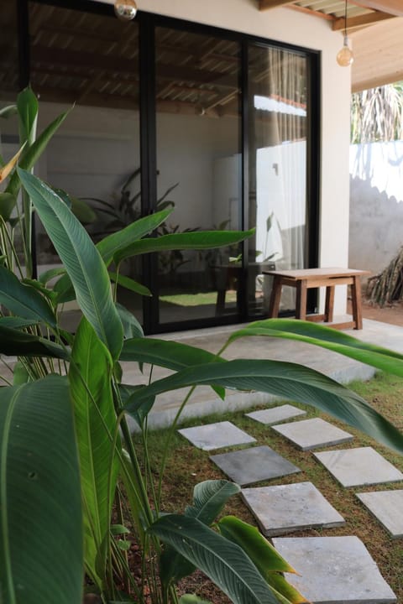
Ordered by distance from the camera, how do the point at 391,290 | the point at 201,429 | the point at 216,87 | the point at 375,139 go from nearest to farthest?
1. the point at 201,429
2. the point at 216,87
3. the point at 391,290
4. the point at 375,139

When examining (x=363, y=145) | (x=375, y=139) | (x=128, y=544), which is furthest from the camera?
(x=375, y=139)

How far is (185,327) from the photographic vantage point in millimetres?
4852

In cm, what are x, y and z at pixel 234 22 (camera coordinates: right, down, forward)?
(28, -236, 476)

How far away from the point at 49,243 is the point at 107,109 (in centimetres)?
111

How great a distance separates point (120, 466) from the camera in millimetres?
1159

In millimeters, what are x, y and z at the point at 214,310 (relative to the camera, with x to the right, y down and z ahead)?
(116, 78, 5031)

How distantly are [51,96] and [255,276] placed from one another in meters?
2.33

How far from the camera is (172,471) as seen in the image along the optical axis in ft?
7.77

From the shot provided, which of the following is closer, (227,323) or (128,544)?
(128,544)

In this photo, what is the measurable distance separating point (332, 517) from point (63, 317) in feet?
9.71

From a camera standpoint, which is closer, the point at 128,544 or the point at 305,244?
the point at 128,544

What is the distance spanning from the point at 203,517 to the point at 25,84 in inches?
140

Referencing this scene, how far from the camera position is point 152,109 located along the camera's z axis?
4449 mm

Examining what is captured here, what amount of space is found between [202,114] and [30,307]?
4.03 meters

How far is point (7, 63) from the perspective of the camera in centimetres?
384

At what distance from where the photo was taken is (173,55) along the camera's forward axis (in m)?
4.52

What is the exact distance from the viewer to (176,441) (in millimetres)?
2736

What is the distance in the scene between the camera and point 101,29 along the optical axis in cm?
417

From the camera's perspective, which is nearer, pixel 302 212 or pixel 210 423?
pixel 210 423

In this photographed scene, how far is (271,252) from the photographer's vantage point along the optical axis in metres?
5.33

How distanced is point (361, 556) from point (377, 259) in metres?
7.37

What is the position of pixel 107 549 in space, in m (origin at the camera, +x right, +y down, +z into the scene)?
(-0.18, 0.46, 1.06)
